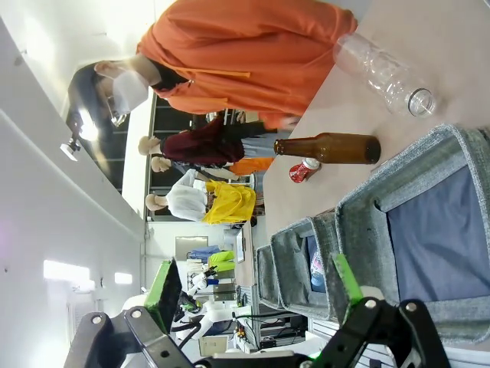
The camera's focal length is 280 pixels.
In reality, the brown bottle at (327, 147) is 5.0 cm wide.
